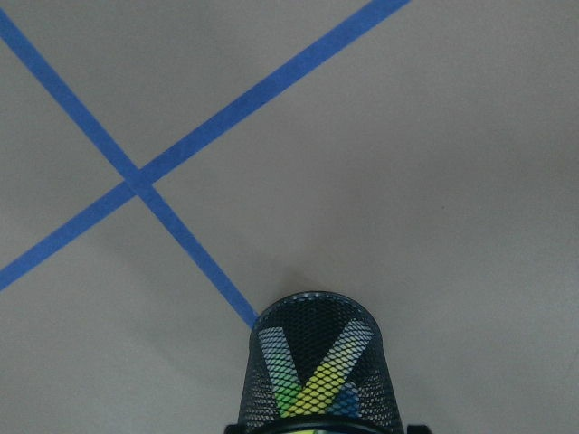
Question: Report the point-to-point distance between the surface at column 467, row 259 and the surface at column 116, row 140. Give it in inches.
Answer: 7.9in.

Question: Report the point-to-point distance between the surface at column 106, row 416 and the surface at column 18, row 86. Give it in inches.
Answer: 8.6in.

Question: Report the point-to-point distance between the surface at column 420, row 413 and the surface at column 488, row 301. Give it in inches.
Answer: 3.7in.

